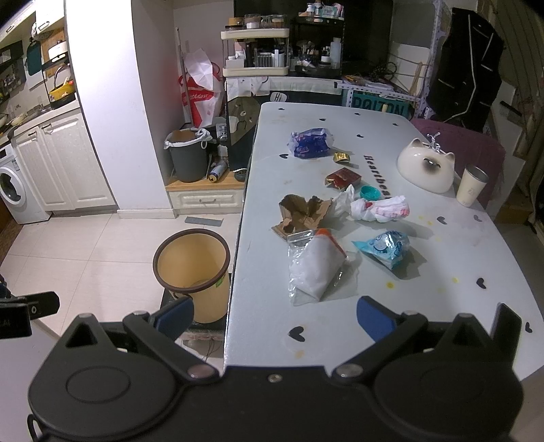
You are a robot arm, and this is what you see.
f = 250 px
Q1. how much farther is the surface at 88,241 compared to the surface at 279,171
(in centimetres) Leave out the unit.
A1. 78.9

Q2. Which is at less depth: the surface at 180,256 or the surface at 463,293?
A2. surface at 463,293

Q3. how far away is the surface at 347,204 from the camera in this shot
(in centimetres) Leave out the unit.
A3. 51.4

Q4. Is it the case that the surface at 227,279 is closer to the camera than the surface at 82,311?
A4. Yes.

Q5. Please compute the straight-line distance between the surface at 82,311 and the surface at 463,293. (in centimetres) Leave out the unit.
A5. 164.4

